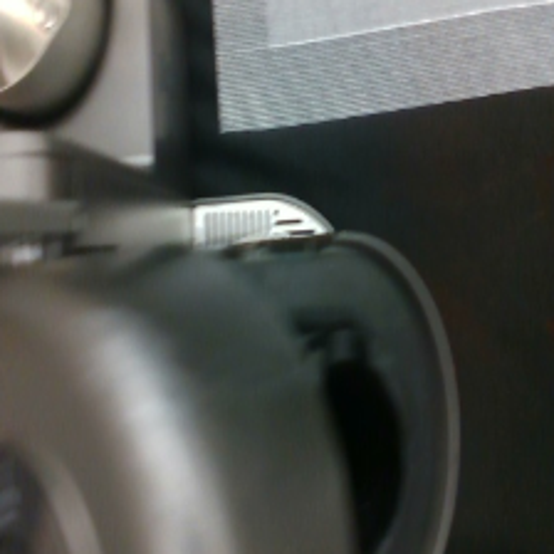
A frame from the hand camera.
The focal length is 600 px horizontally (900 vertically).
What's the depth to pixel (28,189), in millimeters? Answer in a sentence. From the viewpoint of this photo, pixel (28,189) is 215 mm away.
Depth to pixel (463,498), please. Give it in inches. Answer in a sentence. From the viewpoint of this photo, pixel (463,498) is 18.7 in away.
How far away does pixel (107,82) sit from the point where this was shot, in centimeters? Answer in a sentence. The distance from the camera to pixel (107,82) is 34.3 cm.
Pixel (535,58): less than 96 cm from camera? yes
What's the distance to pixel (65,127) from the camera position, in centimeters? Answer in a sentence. The z-distance from the camera to pixel (65,127) is 34.4 cm.
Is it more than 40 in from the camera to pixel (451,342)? no
